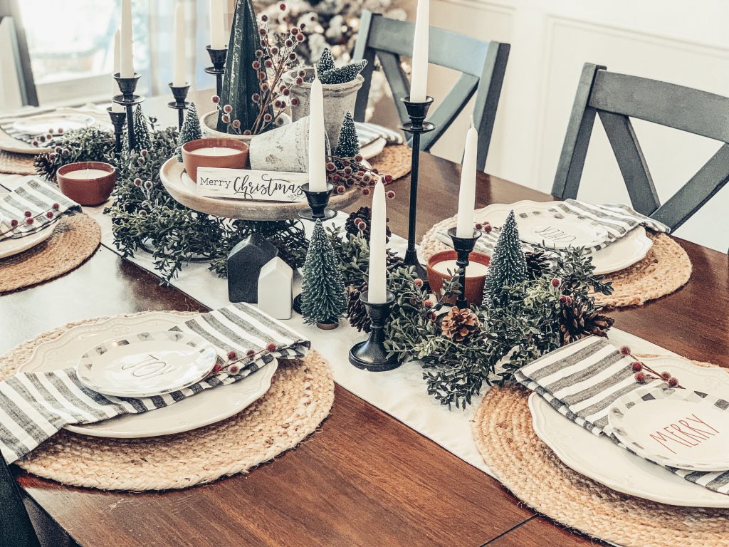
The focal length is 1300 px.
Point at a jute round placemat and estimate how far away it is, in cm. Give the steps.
Pixel: (189, 448)
Opposite edges: (18, 462), (327, 413)
Size in the image = √((327 − 18)² + (462 − 413)²) = 313 px
Physical size ≈ 34.9 cm
Depth = focal length × physical size / size in the image = 1300 × 34.9 / 313 = 145.0 cm
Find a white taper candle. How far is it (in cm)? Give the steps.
Pixel: (377, 247)
Opposite edges: (376, 303), (381, 179)
Size in the image = √((381 − 376)² + (303 − 179)²) = 124 px
Physical size ≈ 14.7 cm
Depth = focal length × physical size / size in the image = 1300 × 14.7 / 124 = 154.1 cm
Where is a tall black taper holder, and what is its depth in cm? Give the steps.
Pixel: (417, 130)
Opposite edges: (417, 102), (418, 276)
Size in the image = √((418 − 417)² + (276 − 102)²) = 174 px
Physical size ≈ 22.1 cm
Depth = focal length × physical size / size in the image = 1300 × 22.1 / 174 = 165.1 cm
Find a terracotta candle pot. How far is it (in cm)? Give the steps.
Pixel: (213, 154)
Opposite edges: (182, 157), (247, 152)
Size in the image = √((247 − 182)² + (157 − 152)²) = 65 px
Physical size ≈ 9.1 cm
Depth = focal length × physical size / size in the image = 1300 × 9.1 / 65 = 182.0 cm
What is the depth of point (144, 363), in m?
1.552
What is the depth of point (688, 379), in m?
1.569
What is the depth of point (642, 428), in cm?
145.2
